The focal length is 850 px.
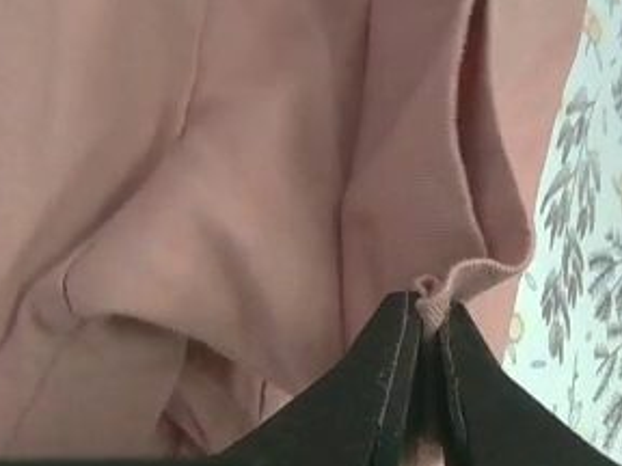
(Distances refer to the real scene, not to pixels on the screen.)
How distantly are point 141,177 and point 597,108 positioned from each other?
8.44 inches

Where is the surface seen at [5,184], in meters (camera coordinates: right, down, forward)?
(-0.053, -0.009, 0.157)

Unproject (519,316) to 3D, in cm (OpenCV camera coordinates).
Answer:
(7.0, 2.8, 28.0)

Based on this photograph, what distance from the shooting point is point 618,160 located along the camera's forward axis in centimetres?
33.6

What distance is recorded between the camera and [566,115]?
0.31m

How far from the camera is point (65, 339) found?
159 mm

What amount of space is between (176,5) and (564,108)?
174 mm

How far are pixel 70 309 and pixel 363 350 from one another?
0.06 meters

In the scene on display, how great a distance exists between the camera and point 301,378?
6.32 inches

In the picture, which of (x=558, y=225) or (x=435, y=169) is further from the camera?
(x=558, y=225)

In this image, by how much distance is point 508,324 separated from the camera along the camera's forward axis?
261 mm

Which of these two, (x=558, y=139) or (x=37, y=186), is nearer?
(x=37, y=186)

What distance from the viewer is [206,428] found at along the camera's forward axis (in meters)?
0.18

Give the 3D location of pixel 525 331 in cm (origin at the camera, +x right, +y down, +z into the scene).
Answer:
(7.3, 3.3, 28.2)

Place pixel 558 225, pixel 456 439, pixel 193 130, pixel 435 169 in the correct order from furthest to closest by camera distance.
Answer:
pixel 558 225 > pixel 193 130 > pixel 435 169 > pixel 456 439

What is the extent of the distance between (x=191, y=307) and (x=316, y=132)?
53 mm

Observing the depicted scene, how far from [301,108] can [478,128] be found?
4.8cm

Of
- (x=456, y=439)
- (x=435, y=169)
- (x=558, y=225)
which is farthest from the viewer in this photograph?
(x=558, y=225)

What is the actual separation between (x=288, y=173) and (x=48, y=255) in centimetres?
4.9

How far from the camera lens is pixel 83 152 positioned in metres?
0.17

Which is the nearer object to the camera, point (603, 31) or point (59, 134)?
point (59, 134)

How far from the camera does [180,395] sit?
177mm

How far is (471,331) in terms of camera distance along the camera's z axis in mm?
121
